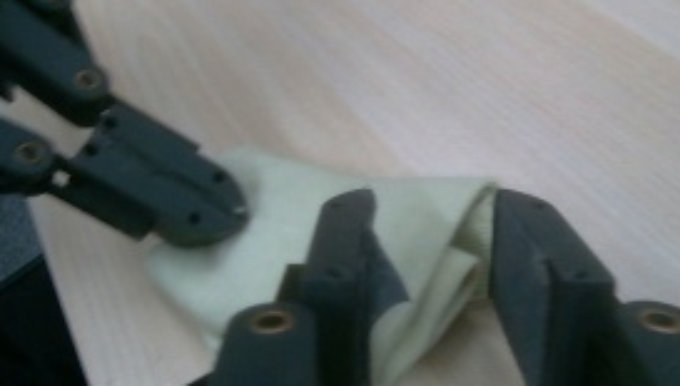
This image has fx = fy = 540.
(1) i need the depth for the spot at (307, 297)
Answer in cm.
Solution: 7.2 cm.
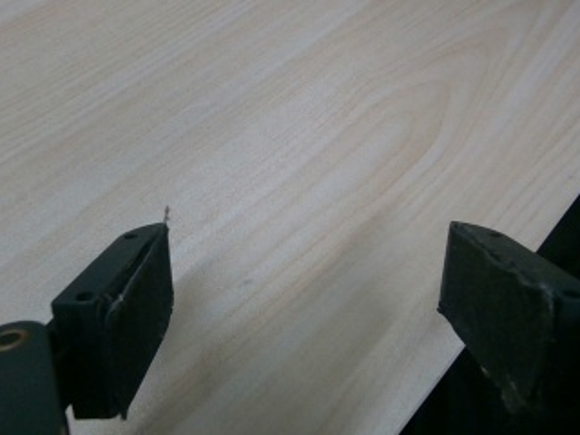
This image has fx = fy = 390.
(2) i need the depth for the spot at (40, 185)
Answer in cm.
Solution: 11.9 cm.
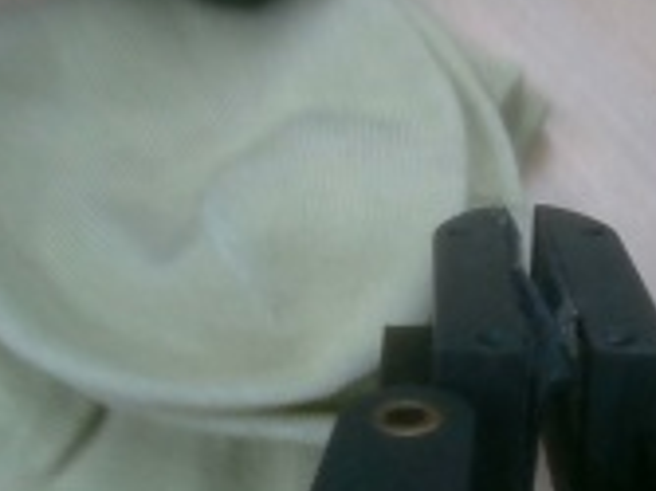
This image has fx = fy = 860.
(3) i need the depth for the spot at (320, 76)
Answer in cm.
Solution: 13.4 cm.
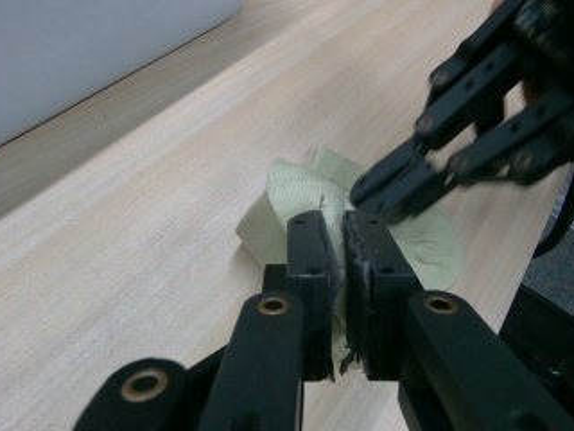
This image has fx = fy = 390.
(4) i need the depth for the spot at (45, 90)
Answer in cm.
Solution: 18.2 cm.
